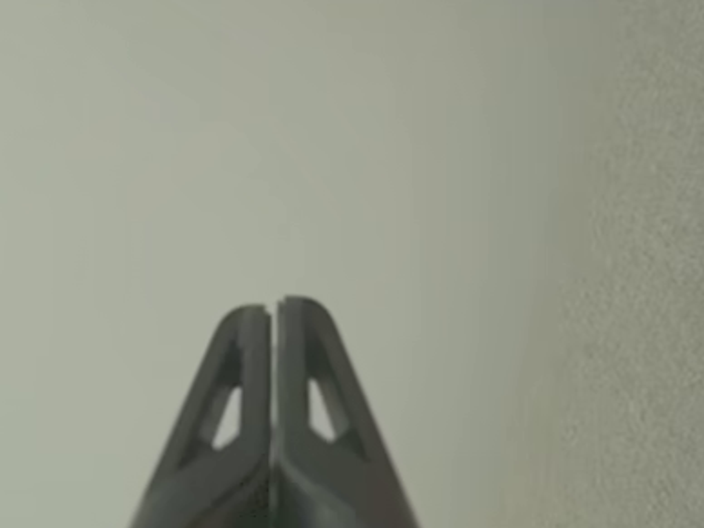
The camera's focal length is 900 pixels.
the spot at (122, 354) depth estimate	83 centimetres
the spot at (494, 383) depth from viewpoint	86 centimetres
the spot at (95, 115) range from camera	73 centimetres
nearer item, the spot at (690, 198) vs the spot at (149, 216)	The spot at (690, 198)
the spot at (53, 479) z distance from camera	89 centimetres
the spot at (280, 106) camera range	74 centimetres
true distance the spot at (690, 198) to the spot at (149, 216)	56 centimetres
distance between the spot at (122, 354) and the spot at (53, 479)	17 centimetres
